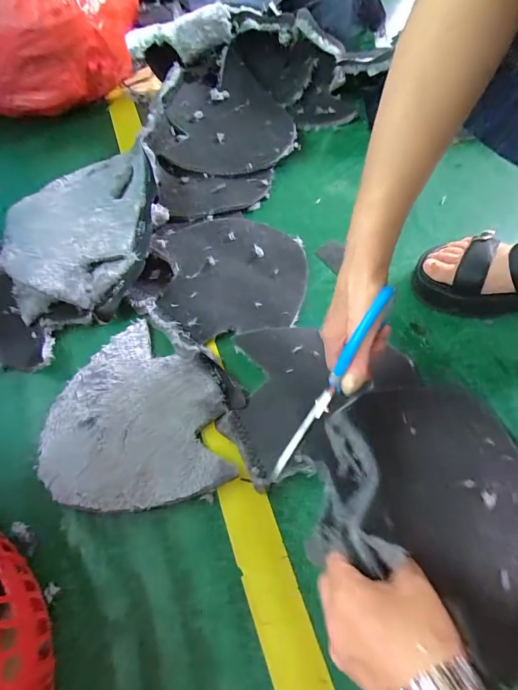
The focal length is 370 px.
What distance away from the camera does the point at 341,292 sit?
323mm

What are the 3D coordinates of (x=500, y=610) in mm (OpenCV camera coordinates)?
(198, 219, 308)

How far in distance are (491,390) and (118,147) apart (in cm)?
77.2

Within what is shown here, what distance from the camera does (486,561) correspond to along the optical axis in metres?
0.318

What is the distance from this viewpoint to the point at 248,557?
36.3 cm

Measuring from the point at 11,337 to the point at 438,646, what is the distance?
511 millimetres

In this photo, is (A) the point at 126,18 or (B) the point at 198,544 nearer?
(B) the point at 198,544

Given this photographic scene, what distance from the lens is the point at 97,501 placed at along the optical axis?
37.8 centimetres

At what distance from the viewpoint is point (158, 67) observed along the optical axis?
66.0 centimetres

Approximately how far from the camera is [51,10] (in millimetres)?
560

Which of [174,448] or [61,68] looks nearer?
[174,448]

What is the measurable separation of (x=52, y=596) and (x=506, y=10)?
1.913 feet

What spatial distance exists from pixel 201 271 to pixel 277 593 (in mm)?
368

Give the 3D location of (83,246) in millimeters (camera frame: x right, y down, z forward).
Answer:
(-226, -126, 482)

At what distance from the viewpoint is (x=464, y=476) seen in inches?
13.61

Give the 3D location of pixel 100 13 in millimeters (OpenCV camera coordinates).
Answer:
(-259, -542, 611)

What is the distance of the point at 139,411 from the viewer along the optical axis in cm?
41.9

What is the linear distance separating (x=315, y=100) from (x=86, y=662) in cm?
81.0

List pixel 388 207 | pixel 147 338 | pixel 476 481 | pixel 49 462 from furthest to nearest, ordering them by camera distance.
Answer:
pixel 147 338, pixel 49 462, pixel 476 481, pixel 388 207

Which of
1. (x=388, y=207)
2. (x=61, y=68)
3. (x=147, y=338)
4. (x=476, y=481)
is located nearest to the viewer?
(x=388, y=207)

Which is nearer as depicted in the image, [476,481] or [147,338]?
[476,481]

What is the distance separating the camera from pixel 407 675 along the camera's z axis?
204mm

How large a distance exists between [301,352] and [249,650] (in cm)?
29.0
